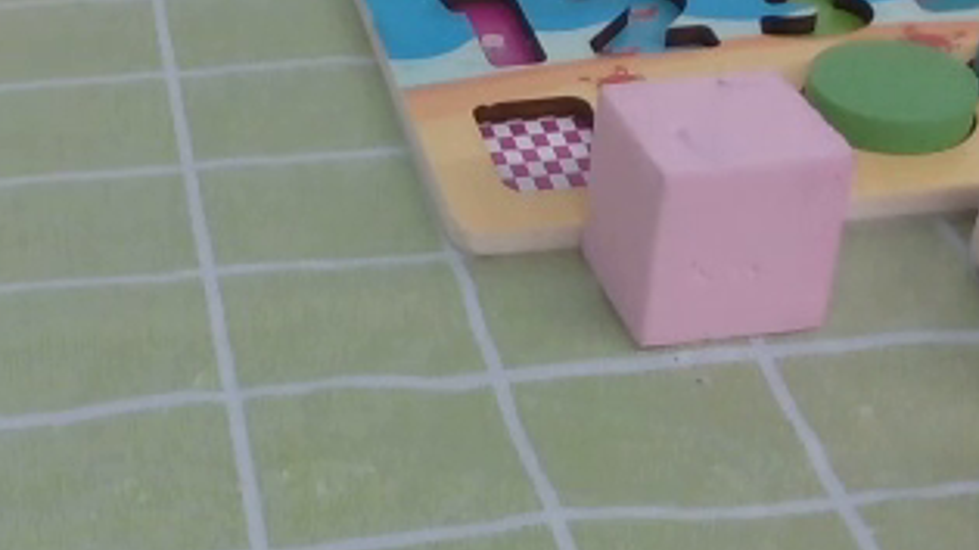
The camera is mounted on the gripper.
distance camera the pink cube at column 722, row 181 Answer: about 32.6 cm
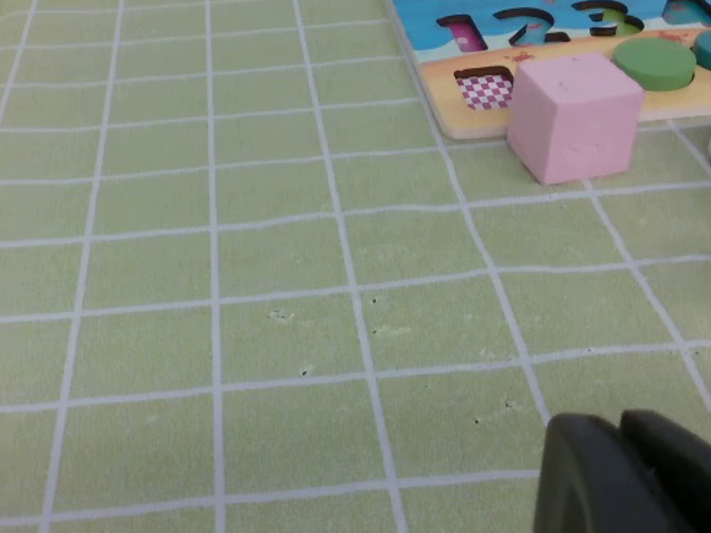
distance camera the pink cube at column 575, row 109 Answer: about 31.9 cm
